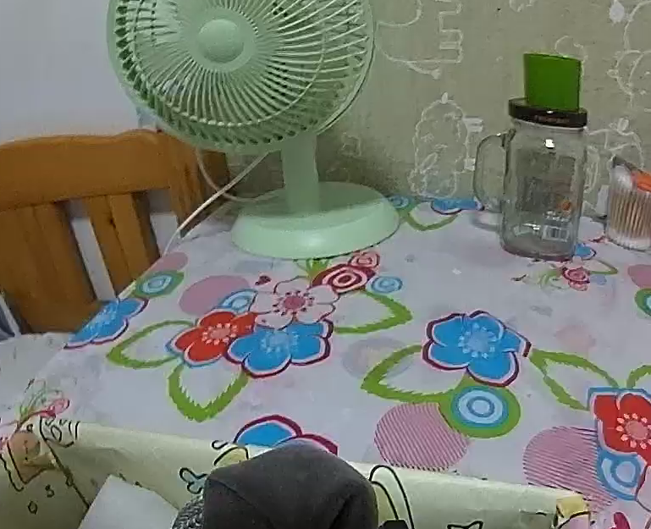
Prompt: Straight-line distance, the flowered tablecloth at (511, 366) to the dark grey cloth at (283, 502), in inches? Digits only.
Response: 11.1

Prompt: Straight-line distance, the open yellow cartoon-print box at (469, 493) to the cotton swab pot at (634, 214), in inches? Digits only.
Response: 18.0

Prompt: Straight-line distance, the green desk fan at (249, 62) to point (35, 423), in inches? Digits only.
Response: 11.8

Prompt: Straight-line distance, point (479, 246) to point (586, 388), in inches? Digits only.
Response: 8.4

Prompt: Straight-line distance, point (0, 454) to point (68, 491), in inches? Digits only.
Response: 1.3

Prompt: Straight-line distance, point (122, 261) to point (388, 471), in inches? Digits only.
Response: 28.2

Prompt: Which has more distance from the camera: the flowered tablecloth at (511, 366) or the dark grey cloth at (283, 502)?
Response: flowered tablecloth

Prompt: i need the depth for the green desk fan at (249, 62)
Report lengths in inches. Digits only.
Response: 14.7

